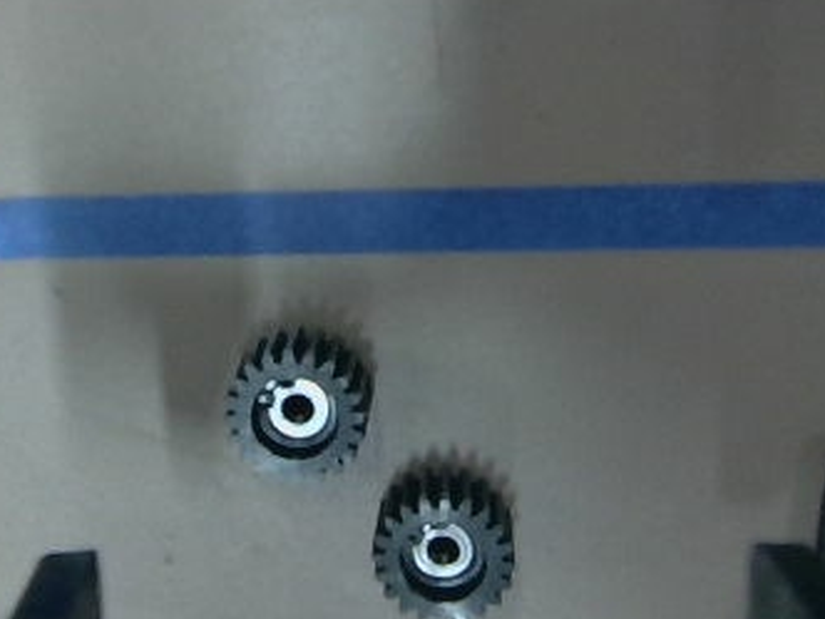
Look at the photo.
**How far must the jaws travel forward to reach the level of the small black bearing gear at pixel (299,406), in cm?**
That'd be 1.8 cm.

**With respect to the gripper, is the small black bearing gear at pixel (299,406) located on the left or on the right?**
My answer: left.

